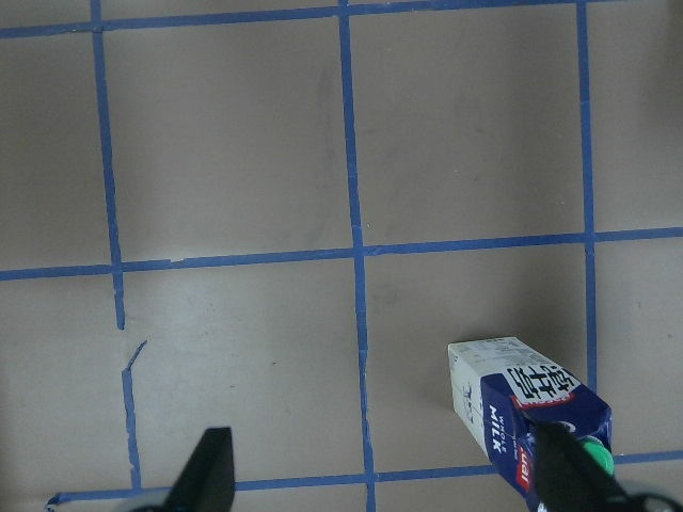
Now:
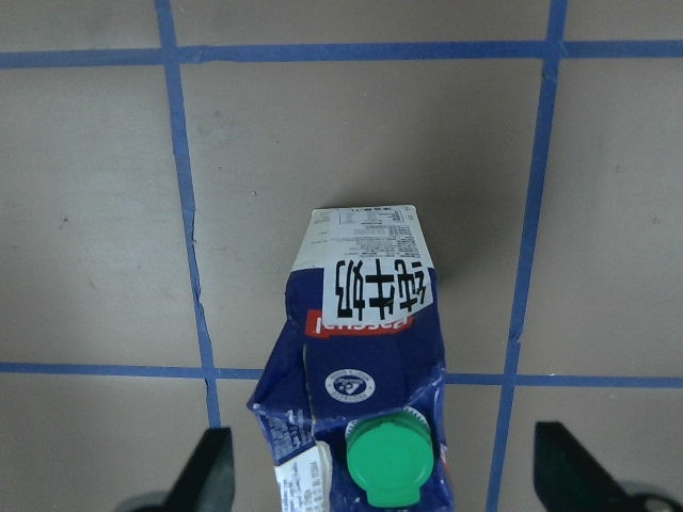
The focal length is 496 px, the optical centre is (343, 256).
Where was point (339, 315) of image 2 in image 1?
[526, 397]
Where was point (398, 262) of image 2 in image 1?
[542, 367]
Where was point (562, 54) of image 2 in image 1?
[595, 240]
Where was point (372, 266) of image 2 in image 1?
[529, 369]
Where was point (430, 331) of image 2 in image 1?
[589, 397]
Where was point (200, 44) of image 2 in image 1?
[377, 245]
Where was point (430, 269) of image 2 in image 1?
[563, 368]
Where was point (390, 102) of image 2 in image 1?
[495, 273]
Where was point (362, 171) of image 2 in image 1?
[480, 316]
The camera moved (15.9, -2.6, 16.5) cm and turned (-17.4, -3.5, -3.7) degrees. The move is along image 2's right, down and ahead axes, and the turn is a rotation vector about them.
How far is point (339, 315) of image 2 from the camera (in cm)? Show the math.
Match in image 1: (526, 397)
Lens distortion: small
With the camera's turn undone = (526, 397) rotated by (17.4, 3.5, 3.7) degrees = (548, 256)
Parallax in x = 548 - 339 = 209 px
Pixels from centre = 548 - 343 = 205 px
Depth = (focal length * move right - pixels from centre * move ahead) / parallax = (496 * 15.9 - 205 * 16.5) / 209 = (7886.4 - 3382.5) / 209 = 4503.9 / 209 = 21.5 cm
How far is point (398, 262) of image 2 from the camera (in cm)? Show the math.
Match in image 1: (542, 367)
Lens distortion: small
With the camera's turn undone = (542, 367) rotated by (17.4, 3.5, 3.7) degrees = (570, 229)
Parallax in x = 570 - 398 = 172 px
Pixels from centre = 570 - 343 = 227 px
Depth = (focal length * move right - pixels from centre * move ahead) / parallax = (496 * 15.9 - 227 * 16.5) / 172 = (7886.4 - 3745.5) / 172 = 4140.9 / 172 = 24.1 cm
